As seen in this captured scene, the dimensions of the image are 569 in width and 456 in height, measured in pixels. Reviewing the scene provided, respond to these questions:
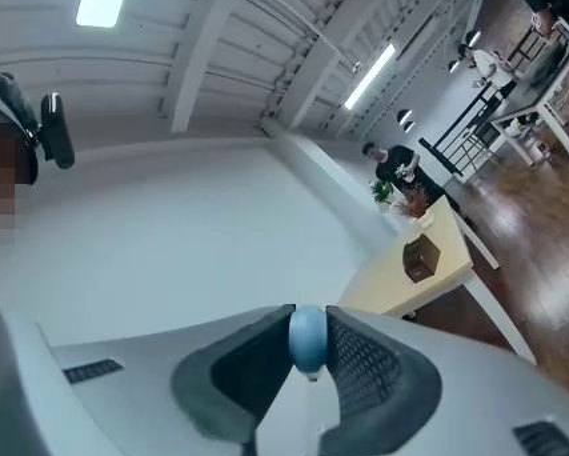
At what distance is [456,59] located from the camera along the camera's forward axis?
328.6cm

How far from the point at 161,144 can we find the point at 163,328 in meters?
1.35

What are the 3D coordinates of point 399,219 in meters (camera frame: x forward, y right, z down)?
(2.443, 1.545, -0.095)

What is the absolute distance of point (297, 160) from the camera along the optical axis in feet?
7.98

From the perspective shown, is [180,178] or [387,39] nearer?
[180,178]

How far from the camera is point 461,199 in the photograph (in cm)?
242.3

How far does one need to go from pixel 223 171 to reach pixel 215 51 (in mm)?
1109

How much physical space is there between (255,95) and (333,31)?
1.25 metres

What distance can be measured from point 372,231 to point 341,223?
37.9 cm

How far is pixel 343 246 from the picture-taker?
6.304 ft

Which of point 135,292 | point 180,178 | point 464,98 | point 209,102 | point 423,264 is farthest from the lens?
point 464,98

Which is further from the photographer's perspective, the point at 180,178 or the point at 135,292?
the point at 180,178

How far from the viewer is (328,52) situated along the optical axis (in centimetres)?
184.4

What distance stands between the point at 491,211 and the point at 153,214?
3.09m

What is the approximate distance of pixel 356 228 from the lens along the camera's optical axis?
2258 mm

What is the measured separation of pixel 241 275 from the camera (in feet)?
4.13

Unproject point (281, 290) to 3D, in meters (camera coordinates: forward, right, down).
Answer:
(1.318, -0.022, 0.409)

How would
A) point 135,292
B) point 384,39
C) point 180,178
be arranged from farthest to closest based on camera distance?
point 384,39 → point 180,178 → point 135,292

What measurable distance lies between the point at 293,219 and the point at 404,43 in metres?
4.03

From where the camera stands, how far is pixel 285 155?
250.7 cm

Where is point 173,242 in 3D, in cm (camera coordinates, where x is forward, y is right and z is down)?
(117.0, -66.9, 9.2)

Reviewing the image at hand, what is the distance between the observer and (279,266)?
1436mm

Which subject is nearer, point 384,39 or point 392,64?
point 384,39
